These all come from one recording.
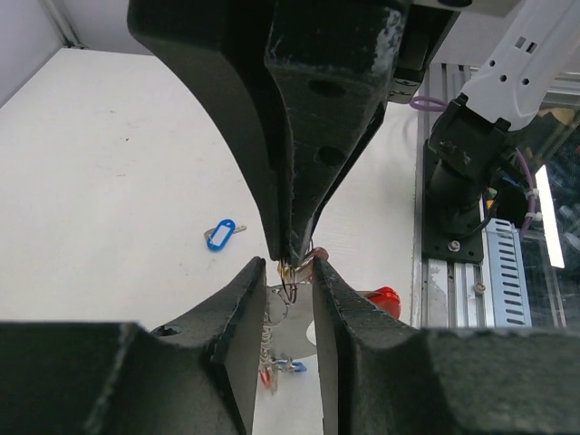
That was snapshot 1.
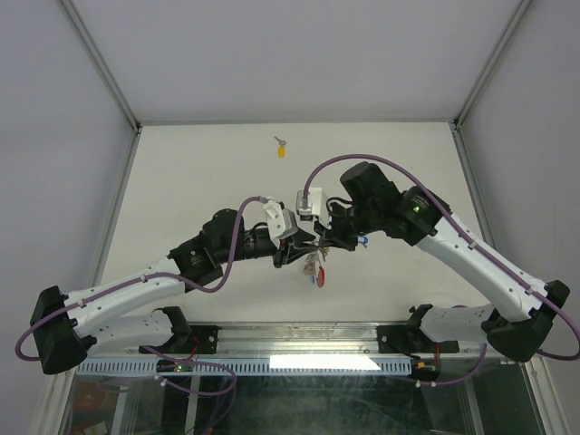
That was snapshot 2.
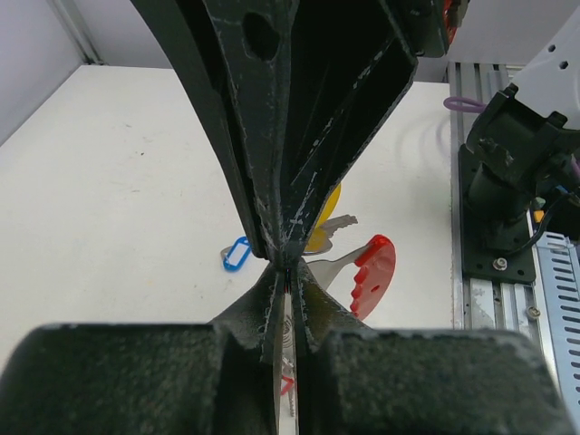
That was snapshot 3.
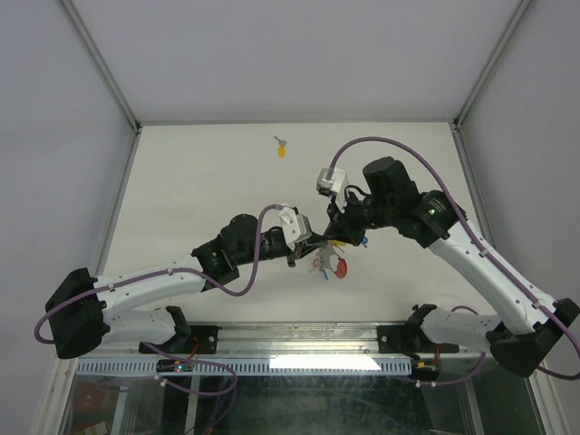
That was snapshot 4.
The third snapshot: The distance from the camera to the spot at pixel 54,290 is 41cm.
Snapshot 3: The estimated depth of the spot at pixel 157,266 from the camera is 42cm.
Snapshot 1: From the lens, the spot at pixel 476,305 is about 39cm away.
